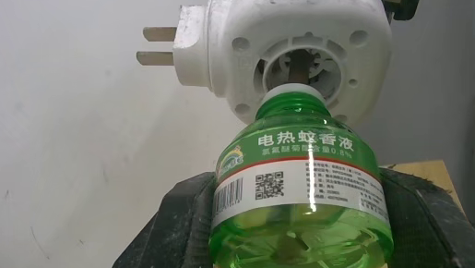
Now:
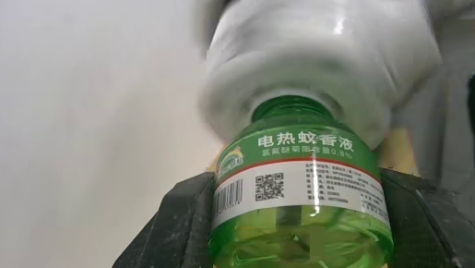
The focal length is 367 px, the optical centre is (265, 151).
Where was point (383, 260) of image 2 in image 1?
on the gripper
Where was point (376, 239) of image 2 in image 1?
on the gripper
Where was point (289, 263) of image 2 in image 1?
on the gripper
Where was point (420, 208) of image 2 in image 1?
on the gripper
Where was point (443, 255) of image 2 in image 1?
on the gripper
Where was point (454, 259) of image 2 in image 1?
on the gripper
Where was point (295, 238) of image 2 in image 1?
on the gripper
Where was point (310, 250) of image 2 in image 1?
on the gripper
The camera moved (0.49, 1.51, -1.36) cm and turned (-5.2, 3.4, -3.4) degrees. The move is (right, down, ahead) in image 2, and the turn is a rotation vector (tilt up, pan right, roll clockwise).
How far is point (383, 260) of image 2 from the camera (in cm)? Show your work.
Match in image 1: it moves with the camera, so can't triangulate
Depth by eye ≈ 8.2 cm
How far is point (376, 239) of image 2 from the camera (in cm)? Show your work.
Match in image 1: it moves with the camera, so can't triangulate
Depth by eye ≈ 7.5 cm
